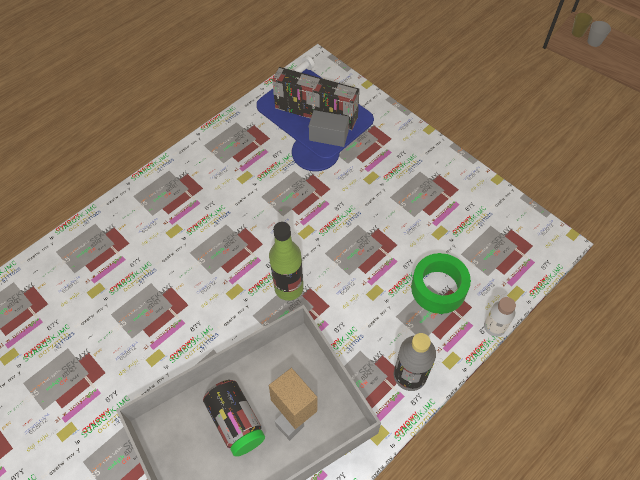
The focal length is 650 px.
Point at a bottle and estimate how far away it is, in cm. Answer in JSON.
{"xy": [500, 317], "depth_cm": 120.2}
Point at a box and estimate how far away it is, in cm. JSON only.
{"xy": [293, 398], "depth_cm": 109.9}
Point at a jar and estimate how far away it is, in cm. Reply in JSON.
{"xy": [233, 417], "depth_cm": 112.3}
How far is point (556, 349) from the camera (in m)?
2.114
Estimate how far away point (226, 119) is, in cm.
155.1
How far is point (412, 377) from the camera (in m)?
1.148
